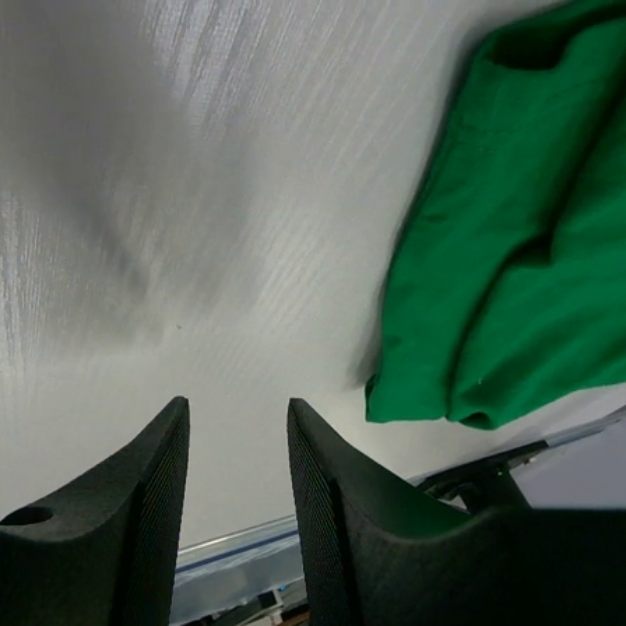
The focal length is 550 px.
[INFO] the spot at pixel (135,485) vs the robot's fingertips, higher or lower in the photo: lower
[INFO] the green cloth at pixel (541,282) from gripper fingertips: 11 centimeters
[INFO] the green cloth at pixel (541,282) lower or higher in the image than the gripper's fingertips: higher
